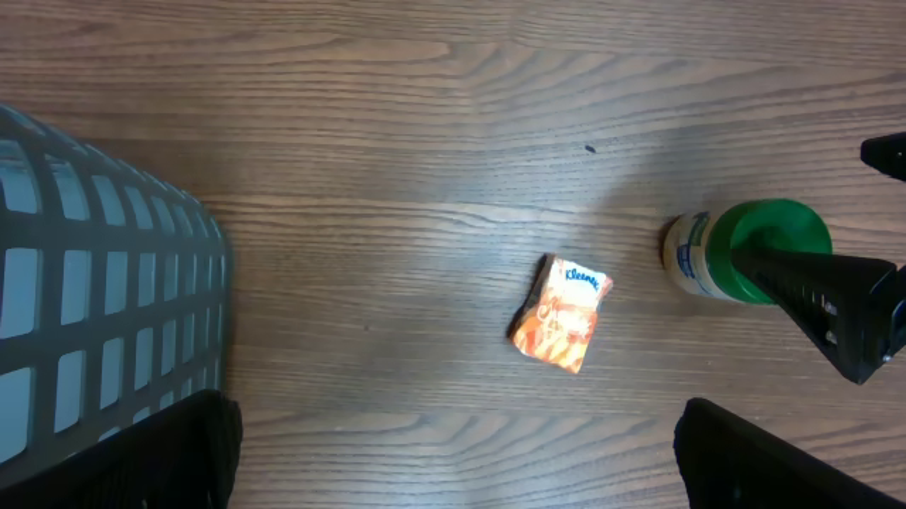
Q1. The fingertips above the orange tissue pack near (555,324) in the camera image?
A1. No.

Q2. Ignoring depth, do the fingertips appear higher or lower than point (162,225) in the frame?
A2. In the frame, the fingertips appear lower than point (162,225).

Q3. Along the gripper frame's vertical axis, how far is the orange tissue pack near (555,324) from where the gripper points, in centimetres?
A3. Move 11.5 centimetres down.

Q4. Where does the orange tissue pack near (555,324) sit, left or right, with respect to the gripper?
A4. Right, no doubt.

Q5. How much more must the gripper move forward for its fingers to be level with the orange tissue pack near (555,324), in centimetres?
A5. Around 20.0 centimetres to go.

